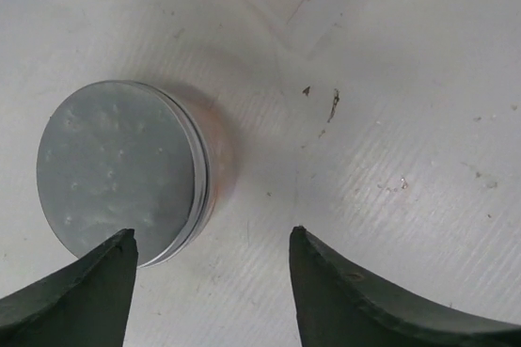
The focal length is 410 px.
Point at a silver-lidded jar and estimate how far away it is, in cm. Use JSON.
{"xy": [136, 170], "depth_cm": 17.4}
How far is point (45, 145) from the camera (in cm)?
18.5
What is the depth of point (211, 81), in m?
0.230
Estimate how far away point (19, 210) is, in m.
0.270
